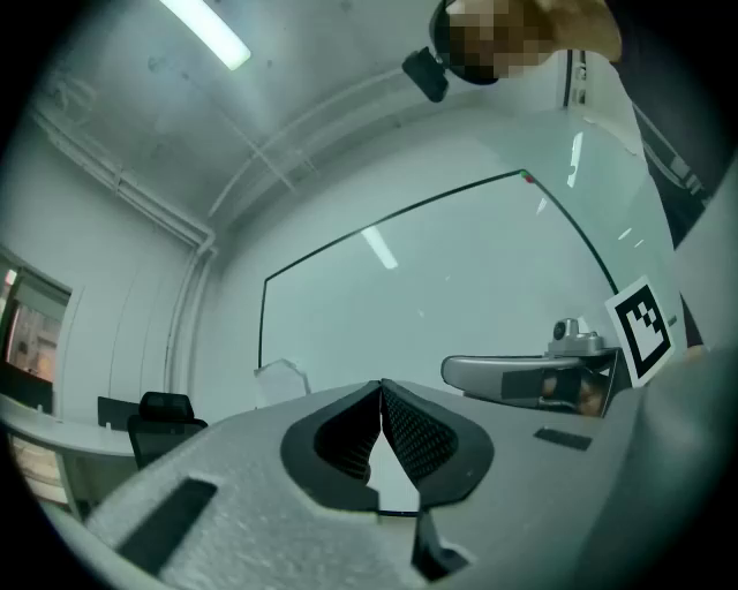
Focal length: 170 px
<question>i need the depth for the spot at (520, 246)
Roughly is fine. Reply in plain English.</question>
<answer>That's 361 mm.</answer>
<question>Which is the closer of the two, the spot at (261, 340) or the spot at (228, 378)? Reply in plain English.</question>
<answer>The spot at (261, 340).</answer>
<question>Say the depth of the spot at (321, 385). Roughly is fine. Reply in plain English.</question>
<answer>That's 453 mm.</answer>
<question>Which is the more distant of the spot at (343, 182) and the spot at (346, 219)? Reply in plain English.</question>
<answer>Farther: the spot at (343, 182)</answer>
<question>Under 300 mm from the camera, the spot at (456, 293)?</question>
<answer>No</answer>
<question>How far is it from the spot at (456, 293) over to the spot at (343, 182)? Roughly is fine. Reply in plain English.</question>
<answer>I'd say 1519 mm.</answer>
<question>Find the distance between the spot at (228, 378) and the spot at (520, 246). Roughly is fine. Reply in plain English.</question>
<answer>1932 mm</answer>
